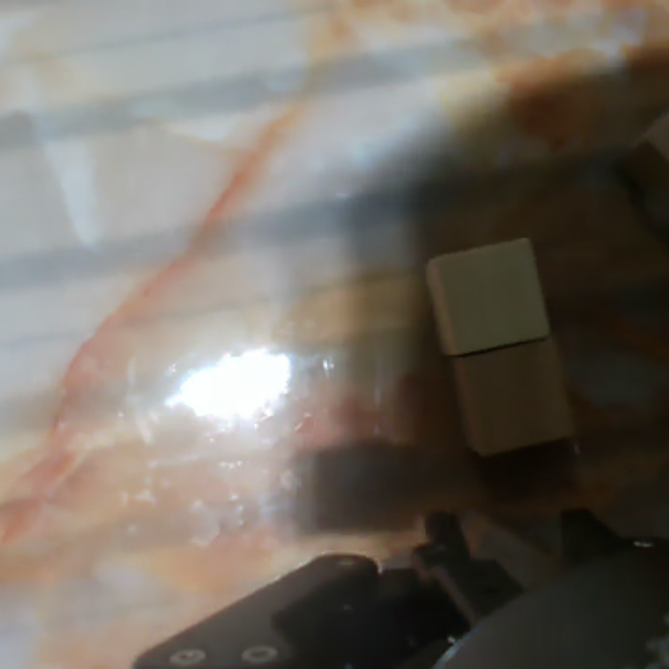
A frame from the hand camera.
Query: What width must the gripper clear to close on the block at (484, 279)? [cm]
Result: 3.2cm wide.
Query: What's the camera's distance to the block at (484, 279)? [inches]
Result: The block at (484, 279) sits about 9.8in away.
